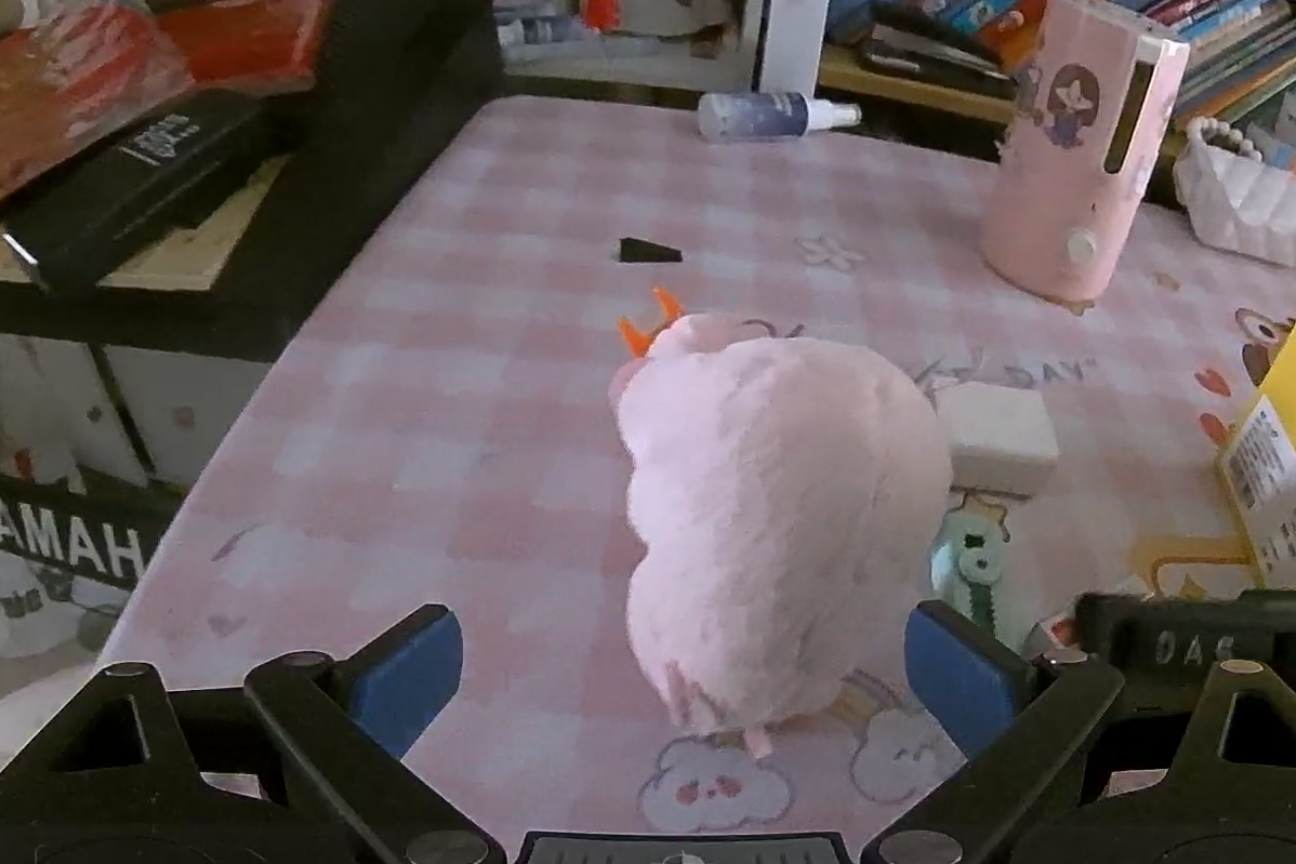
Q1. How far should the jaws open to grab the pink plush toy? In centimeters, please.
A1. Roughly 7.6 centimeters.

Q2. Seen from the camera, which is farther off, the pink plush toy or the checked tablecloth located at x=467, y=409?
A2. The checked tablecloth.

